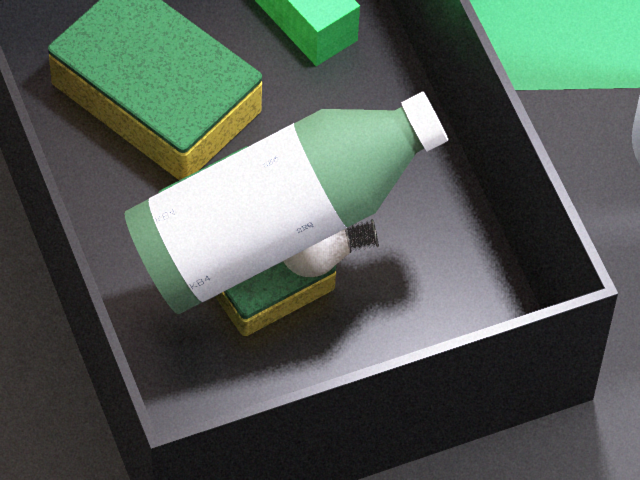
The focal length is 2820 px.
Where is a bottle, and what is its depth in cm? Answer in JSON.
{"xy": [276, 198], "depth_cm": 150.7}
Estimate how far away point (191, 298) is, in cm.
152.8
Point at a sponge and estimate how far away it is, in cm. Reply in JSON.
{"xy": [156, 81], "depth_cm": 163.7}
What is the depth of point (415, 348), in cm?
159.4
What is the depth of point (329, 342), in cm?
159.5
